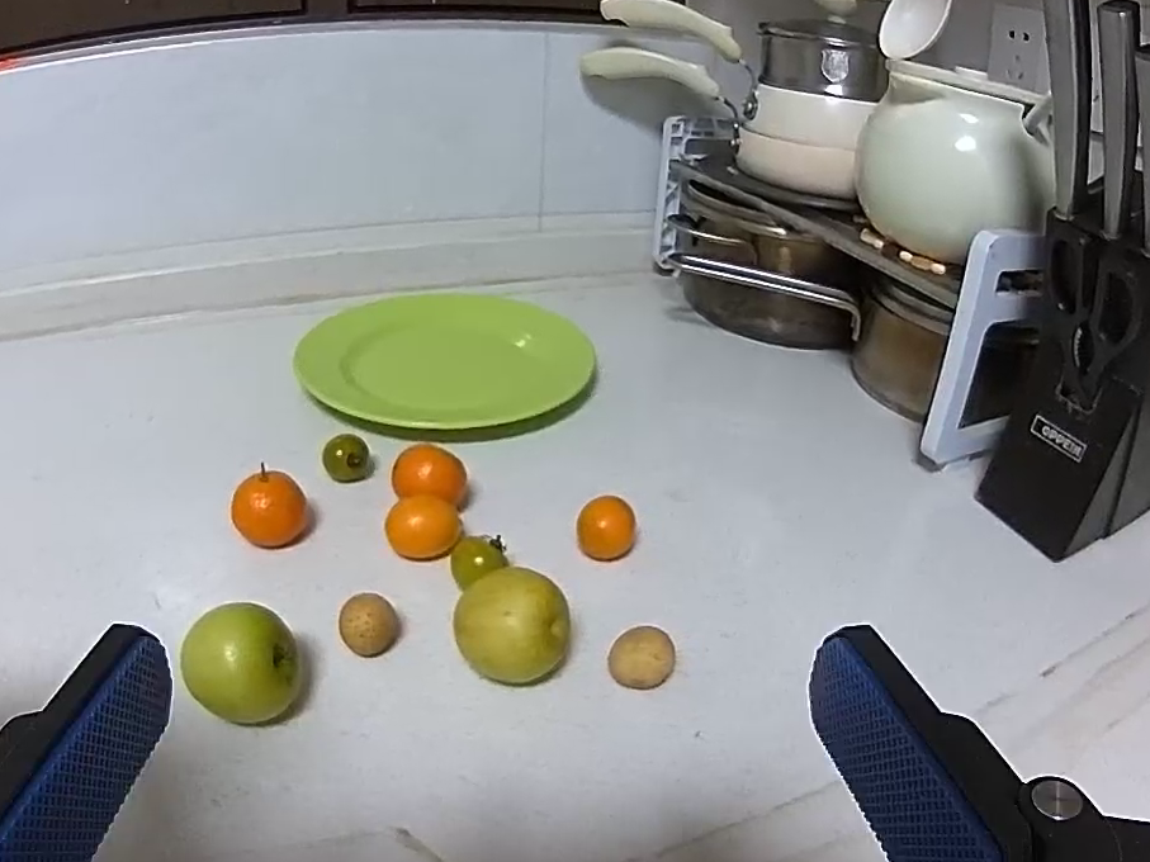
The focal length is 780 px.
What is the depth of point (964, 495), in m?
0.459
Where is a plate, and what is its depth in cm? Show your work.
Location: (444, 364)
Opposite edges: (292, 366), (596, 366)
Span in the image = 596 − 292 = 304 px
True span ≈ 22.2 cm
Distance from the camera = focal length × true span ÷ span in the image = 780 × 22.2 ÷ 304 = 57.0 cm
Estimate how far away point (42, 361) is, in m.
0.601
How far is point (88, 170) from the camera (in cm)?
61.6
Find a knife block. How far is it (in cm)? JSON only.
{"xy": [1101, 398], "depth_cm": 35.8}
